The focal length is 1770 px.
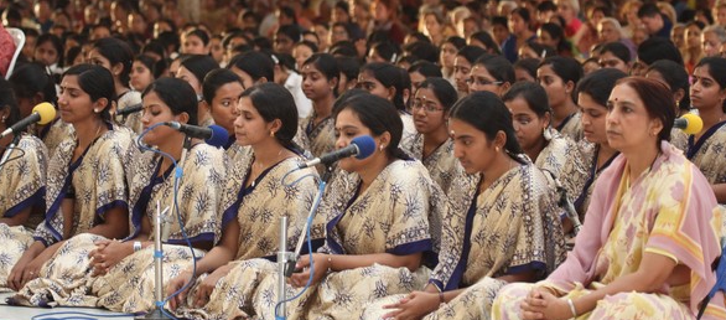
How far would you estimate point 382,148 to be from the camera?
689cm

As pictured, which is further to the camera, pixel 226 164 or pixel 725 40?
pixel 725 40

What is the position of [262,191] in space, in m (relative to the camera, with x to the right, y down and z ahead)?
(-0.42, 0.13, 7.38)

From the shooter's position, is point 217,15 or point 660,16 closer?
point 660,16

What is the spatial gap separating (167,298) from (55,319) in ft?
1.67

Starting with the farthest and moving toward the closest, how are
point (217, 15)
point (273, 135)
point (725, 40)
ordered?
point (217, 15)
point (725, 40)
point (273, 135)

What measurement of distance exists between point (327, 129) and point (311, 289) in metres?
2.56

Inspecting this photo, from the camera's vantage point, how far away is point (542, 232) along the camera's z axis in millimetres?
6403

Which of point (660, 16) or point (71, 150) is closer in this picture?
point (71, 150)

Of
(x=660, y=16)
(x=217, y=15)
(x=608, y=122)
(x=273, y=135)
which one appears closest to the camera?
(x=608, y=122)

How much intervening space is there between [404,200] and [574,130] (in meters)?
2.11

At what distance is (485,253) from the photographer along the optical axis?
6.54 metres

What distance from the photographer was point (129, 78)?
35.2 feet

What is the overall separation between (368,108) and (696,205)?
4.95ft

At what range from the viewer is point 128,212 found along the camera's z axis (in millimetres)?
8243

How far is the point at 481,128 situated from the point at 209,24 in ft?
42.4

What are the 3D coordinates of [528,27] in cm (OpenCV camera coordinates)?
(133, -106, 1422)

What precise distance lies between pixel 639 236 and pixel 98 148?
3238mm

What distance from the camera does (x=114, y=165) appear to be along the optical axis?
8.19m

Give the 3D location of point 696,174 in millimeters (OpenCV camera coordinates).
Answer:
(1106, 47, 5879)

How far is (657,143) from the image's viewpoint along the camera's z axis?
598 centimetres

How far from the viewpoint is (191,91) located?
8.00 m

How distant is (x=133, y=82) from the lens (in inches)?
421
